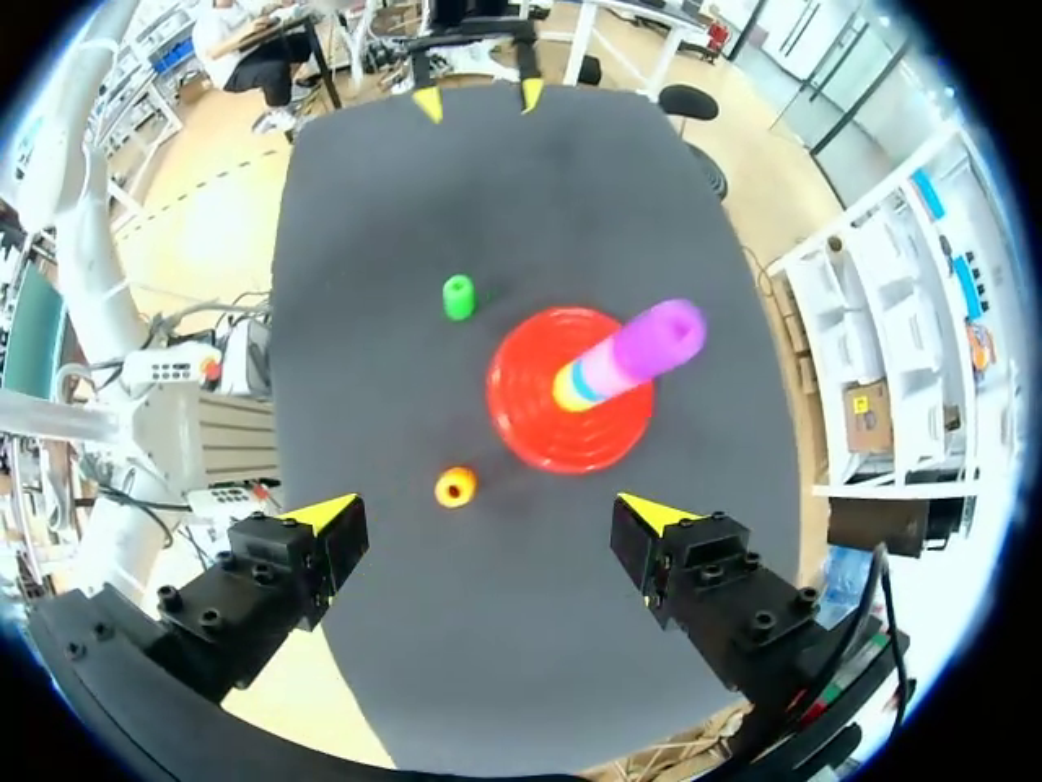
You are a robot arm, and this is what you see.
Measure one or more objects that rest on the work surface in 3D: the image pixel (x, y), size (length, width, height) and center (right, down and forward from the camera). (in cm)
orange ring: [456, 486], [3.5, 2.9, 5.4], [-5.7, 8.7, 30.4] cm
green cylinder: [458, 290], [3.0, 2.8, 5.2], [-5.9, -8.9, 33.0] cm

